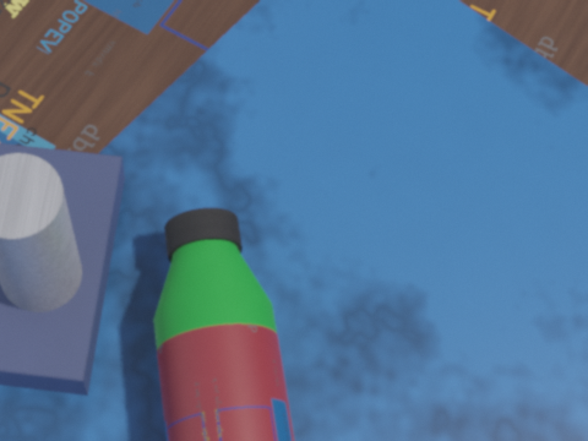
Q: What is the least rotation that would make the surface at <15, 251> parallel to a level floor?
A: Approx. 90°
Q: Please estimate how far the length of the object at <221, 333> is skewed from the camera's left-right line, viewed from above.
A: Approx. 81°
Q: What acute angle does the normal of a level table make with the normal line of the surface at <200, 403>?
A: Approx. 26°
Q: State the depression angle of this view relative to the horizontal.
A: Approx. 64°
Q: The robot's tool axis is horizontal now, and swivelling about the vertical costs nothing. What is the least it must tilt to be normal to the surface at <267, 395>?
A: Approx. 52°
